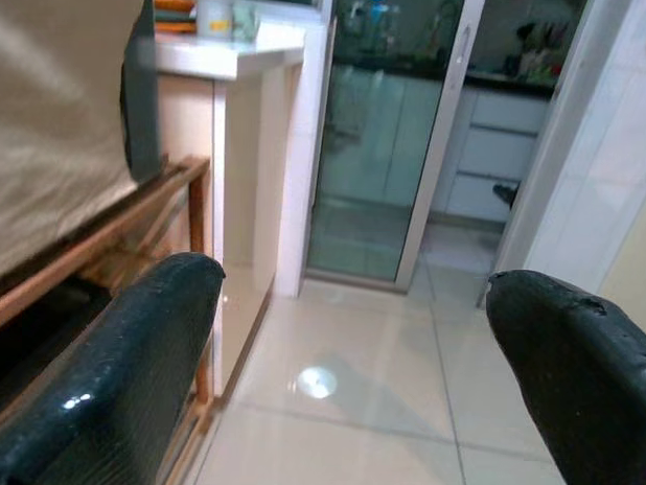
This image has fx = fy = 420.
What is the direct line distance between point (x=446, y=9) and point (x=544, y=317) in cm? Roughly is fine. Format: JSON
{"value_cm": 124}
what's the real distance point (x=232, y=419) to point (x=270, y=152)
Use cm. Roughly is fine. Format: JSON
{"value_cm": 62}
How far is point (x=331, y=48) from where the picture was taken in cm? Roughly is fine. Format: JSON
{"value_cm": 110}
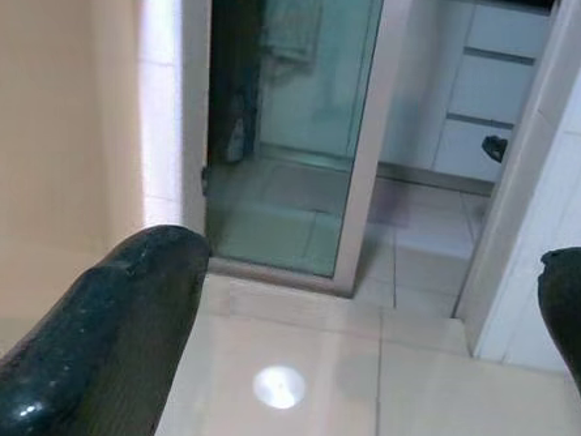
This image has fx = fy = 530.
What is the direct line distance between point (x=579, y=347) and point (x=200, y=435) in cm? Roughly is fine. Format: JSON
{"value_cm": 92}
what's the real distance point (x=120, y=306) to point (x=188, y=210)
Use cm. Roughly is fine. Format: JSON
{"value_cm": 110}
How far is point (x=120, y=306) from where the picture was taken in cm? Roughly is fine. Format: JSON
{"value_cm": 7}
